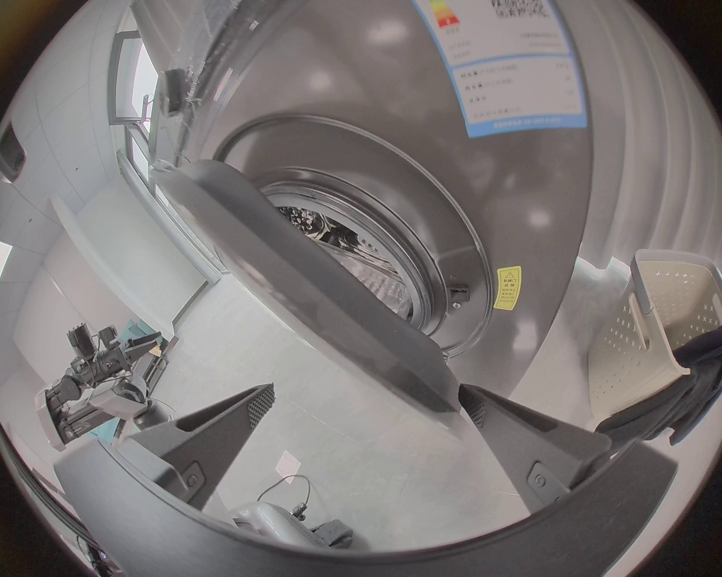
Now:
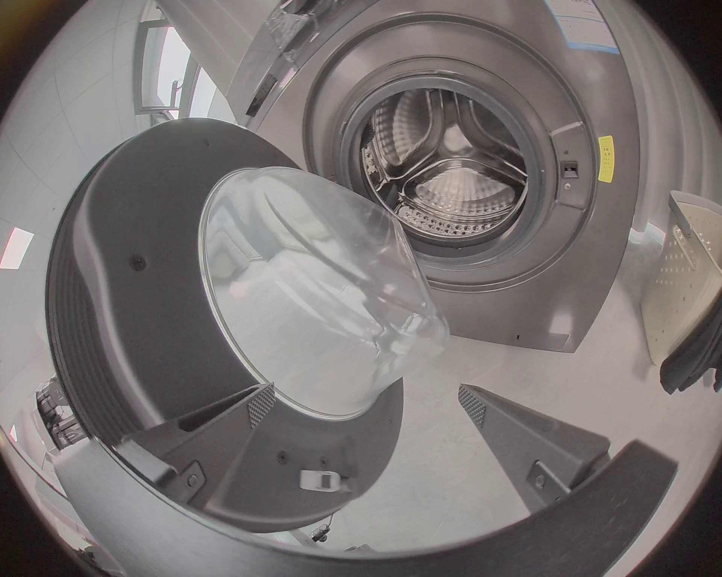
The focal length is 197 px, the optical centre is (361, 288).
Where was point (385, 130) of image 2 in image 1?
hidden
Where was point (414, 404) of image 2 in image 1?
[353, 441]
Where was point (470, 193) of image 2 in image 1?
hidden
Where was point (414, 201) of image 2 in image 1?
[354, 250]
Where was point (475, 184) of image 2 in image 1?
hidden
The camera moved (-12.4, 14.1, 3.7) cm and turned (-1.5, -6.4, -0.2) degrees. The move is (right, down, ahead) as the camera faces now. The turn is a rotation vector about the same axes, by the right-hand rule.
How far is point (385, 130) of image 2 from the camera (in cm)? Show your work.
Match in image 1: hidden, so can't triangulate
Estimated depth ≈ 47.6 cm
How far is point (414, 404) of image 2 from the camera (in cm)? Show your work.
Match in image 1: (353, 441)
Lens distortion: too large to triangulate
Estimated depth ≈ 50.8 cm
